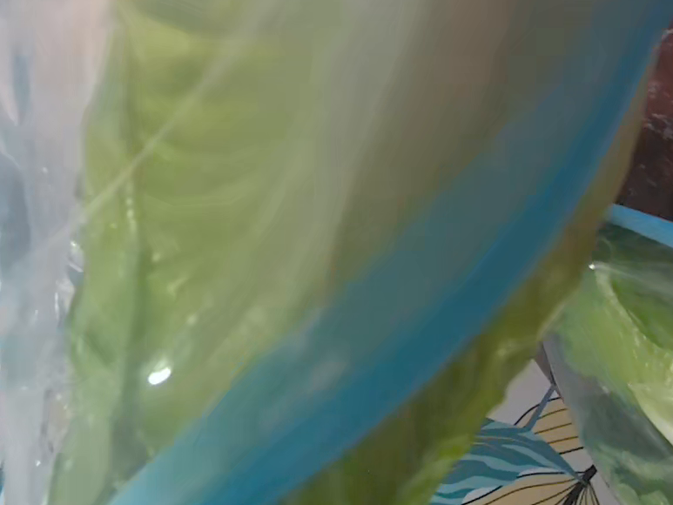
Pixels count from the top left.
Depth of point 634,452 from the viewer?
[1] 807 mm [2] 418 mm
Answer: [2] 418 mm
What's the spatial distance between point 632,412 and point 574,340?
[1] 81 mm [2] 54 mm
Answer: [2] 54 mm
Where along the depth axis is point 574,340, counting from the camera?
[1] 264 mm [2] 437 mm
Answer: [2] 437 mm
Is it point 625,452 or point 505,474 that's closer to the camera?
[1] point 625,452 [2] point 505,474
Answer: [1] point 625,452
quick q: point 632,412 under 600 mm from the cam?
[1] Yes [2] No
Answer: [1] Yes
Please estimate how far point 505,474 lies from point 634,452.
[1] 220 mm [2] 111 mm [3] 435 mm [4] 862 mm
Answer: [3] 435 mm
